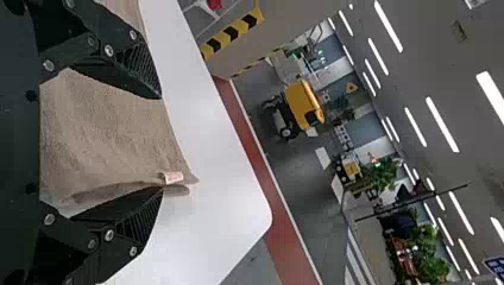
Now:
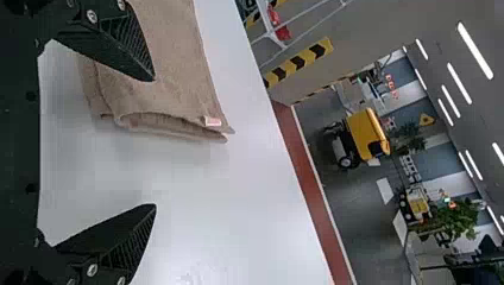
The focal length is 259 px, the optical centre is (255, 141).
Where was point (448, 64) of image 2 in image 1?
[369, 39]
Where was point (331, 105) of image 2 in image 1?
[269, 79]
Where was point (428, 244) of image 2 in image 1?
[360, 199]
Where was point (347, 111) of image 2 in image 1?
[285, 85]
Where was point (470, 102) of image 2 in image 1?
[387, 73]
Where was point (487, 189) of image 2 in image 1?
[403, 148]
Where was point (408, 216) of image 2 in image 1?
[343, 179]
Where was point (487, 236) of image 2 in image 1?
[403, 186]
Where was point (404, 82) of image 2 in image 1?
[335, 58]
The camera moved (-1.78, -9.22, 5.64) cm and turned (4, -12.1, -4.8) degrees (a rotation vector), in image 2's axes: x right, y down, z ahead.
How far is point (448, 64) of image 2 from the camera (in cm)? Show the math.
Match in image 1: (369, 39)
Lens distortion: small
With the camera's turn undone = (369, 39) rotated by (-4, 12.1, 4.8) degrees = (447, 61)
Disparity in y = 61 - 64 = -3 px, too small to triangulate
Estimated depth: about 685.9 cm
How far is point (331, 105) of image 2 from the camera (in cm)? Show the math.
Match in image 1: (269, 79)
Lens distortion: small
With the camera's turn undone = (269, 79) rotated by (-4, 12.1, 4.8) degrees = (329, 100)
Disparity in y = 100 - 105 = -5 px, too small to triangulate
Estimated depth: about 533.9 cm
